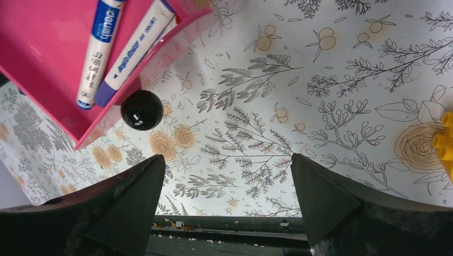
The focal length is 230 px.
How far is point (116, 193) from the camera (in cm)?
8.7
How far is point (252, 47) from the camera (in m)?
0.191
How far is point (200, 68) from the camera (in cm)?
22.1
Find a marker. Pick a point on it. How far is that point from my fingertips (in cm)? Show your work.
Where the fingertips would meet: pixel (227, 159), depth: about 14.9 cm
Marker: pixel (95, 45), depth: about 16.1 cm
Forward = object depth - fingertip depth = 16.1 - 14.9 = 1.2 cm
Right of the fingertips: about -9.3 cm
Down from the fingertips: about -7.9 cm
Total distance = sqrt(forward^2 + right^2 + down^2) = sqrt(1.2^2 + (-9.3)^2 + (-7.9)^2) = 12.3 cm
